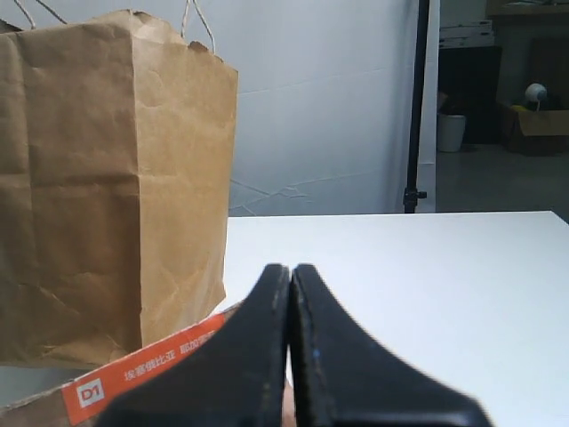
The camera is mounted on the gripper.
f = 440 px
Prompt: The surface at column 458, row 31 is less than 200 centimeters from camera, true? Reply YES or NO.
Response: NO.

